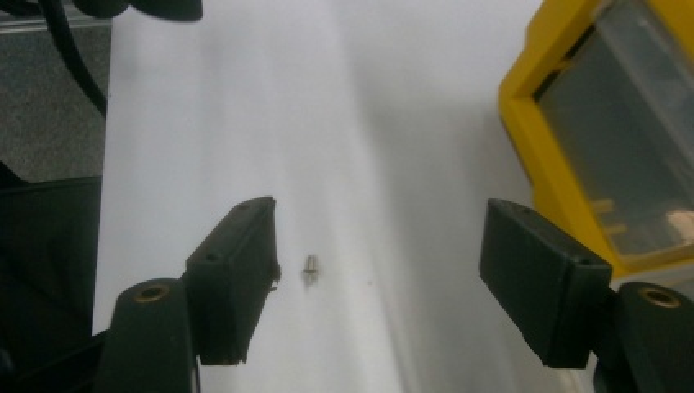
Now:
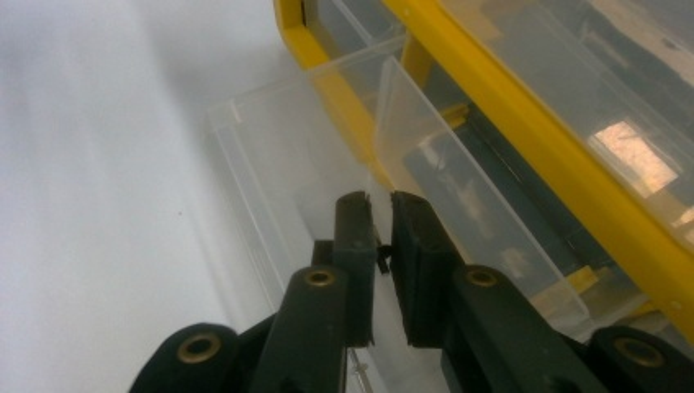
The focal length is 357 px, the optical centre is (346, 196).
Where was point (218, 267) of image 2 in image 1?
[407, 359]
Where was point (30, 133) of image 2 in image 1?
[223, 145]
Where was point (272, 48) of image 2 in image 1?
[478, 107]
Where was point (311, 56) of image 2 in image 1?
[538, 138]
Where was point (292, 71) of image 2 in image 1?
[495, 138]
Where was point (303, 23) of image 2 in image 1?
[534, 97]
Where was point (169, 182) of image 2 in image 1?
[360, 241]
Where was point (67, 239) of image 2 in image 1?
hidden
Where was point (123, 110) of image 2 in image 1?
[317, 141]
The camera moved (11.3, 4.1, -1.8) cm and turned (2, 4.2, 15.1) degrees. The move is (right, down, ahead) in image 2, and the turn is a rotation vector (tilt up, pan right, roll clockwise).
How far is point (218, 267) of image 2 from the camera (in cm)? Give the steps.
Match in image 1: (407, 359)
Lens distortion: small
With the camera's turn undone = (407, 359) rotated by (-2, -4.2, -15.1) degrees = (423, 353)
Shift in x = 423 - 218 = 205 px
Pixels from centre = 423 - 346 = 77 px
Depth = (focal length * move right - pixels from centre * move ahead) / shift = (357 * 11.3 - 77 * (-1.8)) / 205 = (4034.1 - (-138.6)) / 205 = 4172.7 / 205 = 20.4 cm
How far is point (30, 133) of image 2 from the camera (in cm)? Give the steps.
Match in image 1: (223, 145)
Lens distortion: small
With the camera's turn undone = (223, 145) rotated by (-2, -4.2, -15.1) degrees = (186, 194)
Shift in x = 186 - 30 = 156 px
Pixels from centre = 186 - 346 = -160 px
Depth = (focal length * move right - pixels from centre * move ahead) / shift = (357 * 11.3 - (-160) * (-1.8)) / 156 = (4034.1 - 288) / 156 = 3746.1 / 156 = 24.0 cm
